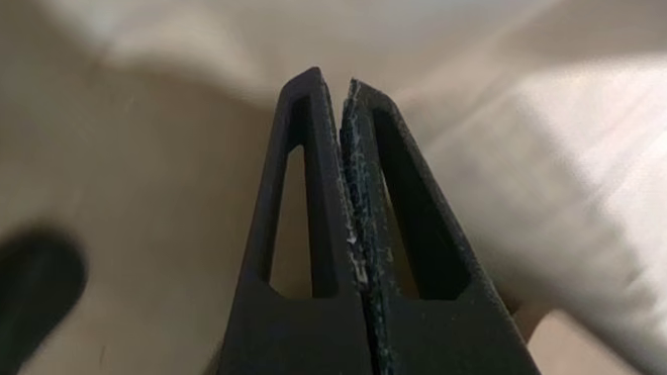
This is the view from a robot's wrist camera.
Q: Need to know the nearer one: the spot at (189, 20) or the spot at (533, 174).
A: spot at (189, 20)
